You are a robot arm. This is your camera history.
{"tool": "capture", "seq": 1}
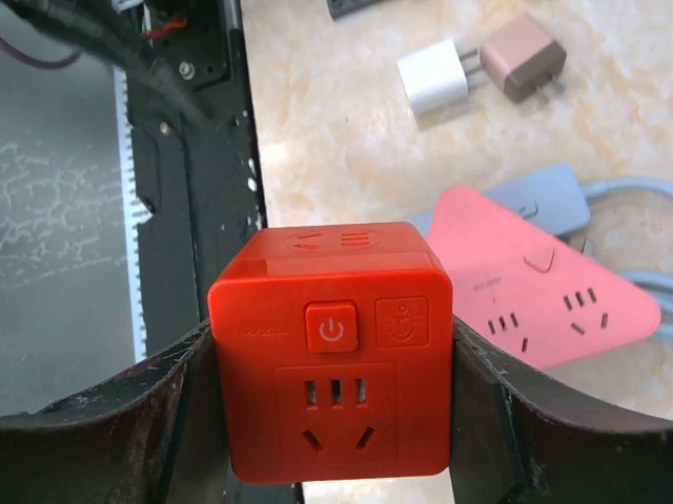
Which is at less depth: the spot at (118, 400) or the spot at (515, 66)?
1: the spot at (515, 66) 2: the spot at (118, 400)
2
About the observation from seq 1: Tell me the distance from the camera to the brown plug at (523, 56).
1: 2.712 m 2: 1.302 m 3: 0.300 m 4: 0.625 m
3
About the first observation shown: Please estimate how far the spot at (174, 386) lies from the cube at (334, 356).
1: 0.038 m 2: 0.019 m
1
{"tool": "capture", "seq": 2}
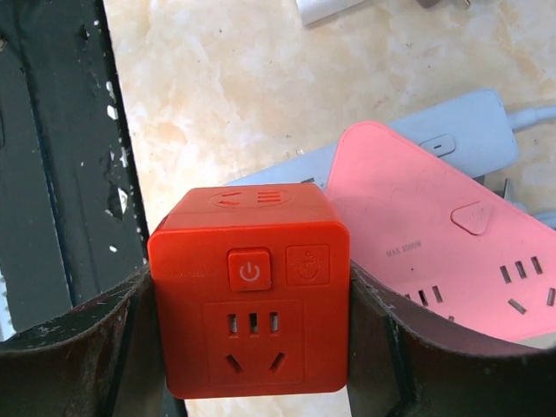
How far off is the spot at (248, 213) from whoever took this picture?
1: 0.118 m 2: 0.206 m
1
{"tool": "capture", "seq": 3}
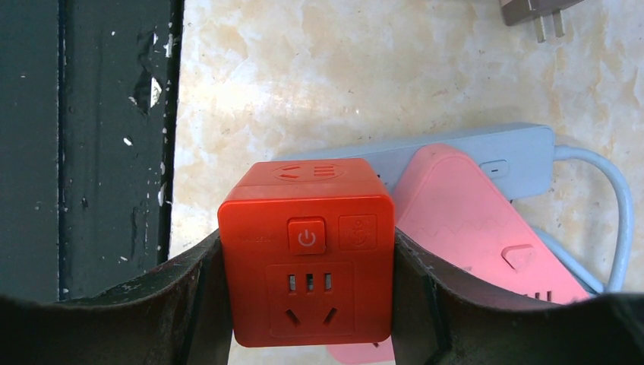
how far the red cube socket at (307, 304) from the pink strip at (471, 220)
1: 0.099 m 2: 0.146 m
1
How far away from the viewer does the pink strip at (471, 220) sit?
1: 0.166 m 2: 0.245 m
1
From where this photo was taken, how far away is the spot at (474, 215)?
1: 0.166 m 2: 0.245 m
1
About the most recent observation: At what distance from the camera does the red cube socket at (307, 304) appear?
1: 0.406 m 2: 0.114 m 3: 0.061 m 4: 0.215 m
2
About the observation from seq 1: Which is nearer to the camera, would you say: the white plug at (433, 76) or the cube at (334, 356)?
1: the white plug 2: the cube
2
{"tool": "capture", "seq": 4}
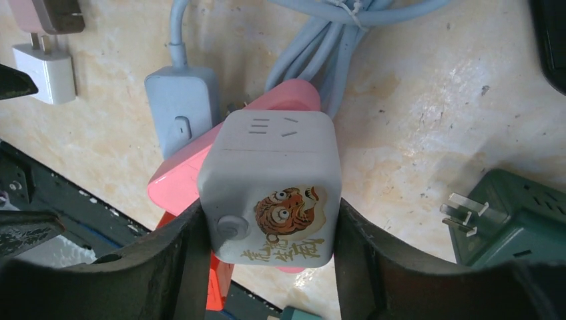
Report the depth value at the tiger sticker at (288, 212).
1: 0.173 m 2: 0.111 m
2
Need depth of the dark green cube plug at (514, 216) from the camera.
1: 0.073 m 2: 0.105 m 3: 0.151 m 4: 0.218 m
3
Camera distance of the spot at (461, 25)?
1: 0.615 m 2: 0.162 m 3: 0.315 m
2
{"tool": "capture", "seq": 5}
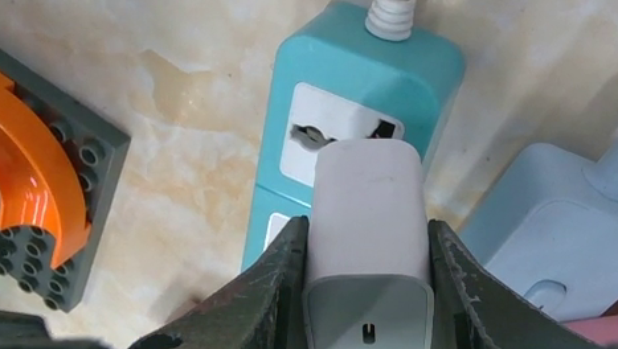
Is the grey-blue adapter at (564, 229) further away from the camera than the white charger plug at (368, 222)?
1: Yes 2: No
1
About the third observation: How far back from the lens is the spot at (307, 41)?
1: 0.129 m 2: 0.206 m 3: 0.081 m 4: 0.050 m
2
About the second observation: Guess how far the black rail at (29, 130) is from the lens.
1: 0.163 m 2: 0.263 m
2
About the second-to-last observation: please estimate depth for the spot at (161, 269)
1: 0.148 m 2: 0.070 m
2
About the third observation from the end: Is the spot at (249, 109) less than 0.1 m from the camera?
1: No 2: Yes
1
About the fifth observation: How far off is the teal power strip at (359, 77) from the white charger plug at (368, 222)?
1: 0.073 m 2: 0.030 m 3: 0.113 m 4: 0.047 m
4
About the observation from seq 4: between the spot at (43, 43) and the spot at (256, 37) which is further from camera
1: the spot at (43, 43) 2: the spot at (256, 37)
1
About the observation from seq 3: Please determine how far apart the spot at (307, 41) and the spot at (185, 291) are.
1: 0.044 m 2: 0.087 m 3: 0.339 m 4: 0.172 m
4
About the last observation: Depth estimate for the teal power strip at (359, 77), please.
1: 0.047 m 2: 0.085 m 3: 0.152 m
3
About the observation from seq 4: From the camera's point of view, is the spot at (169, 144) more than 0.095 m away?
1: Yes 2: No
1
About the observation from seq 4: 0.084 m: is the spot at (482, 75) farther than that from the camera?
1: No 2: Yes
2
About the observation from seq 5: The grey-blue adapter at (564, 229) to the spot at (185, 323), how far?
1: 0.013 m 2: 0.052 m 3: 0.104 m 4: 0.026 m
3
